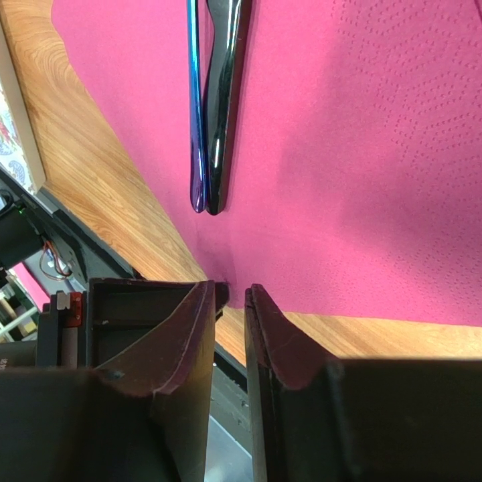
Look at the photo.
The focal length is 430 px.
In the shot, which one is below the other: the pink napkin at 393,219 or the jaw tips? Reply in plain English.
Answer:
In the shot, the jaw tips are below the pink napkin at 393,219.
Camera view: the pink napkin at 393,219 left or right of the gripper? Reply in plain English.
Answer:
Right, I think.
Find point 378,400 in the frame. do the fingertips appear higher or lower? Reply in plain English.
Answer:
In the frame, the fingertips appear higher than point 378,400.
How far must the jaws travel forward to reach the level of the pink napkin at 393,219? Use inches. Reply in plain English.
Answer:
0.7 inches more.
